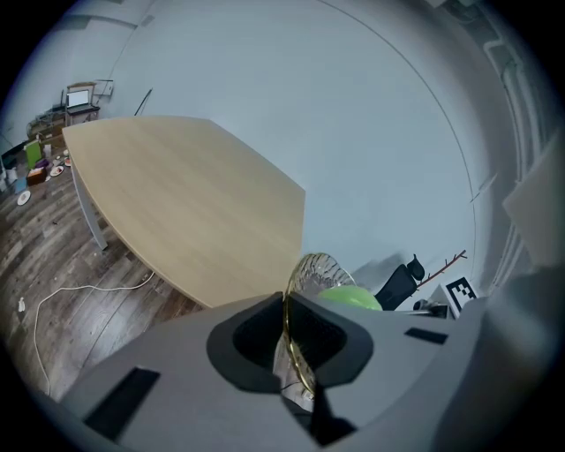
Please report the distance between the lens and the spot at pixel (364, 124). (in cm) 69.2 cm.
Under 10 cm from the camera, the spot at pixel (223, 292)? No.
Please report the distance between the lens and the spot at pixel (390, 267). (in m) 1.298 m.
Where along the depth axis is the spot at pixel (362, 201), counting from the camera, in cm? 99.0 cm.
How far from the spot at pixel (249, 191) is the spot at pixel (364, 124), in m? 0.907 m.
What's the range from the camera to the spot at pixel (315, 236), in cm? 125.1 cm.
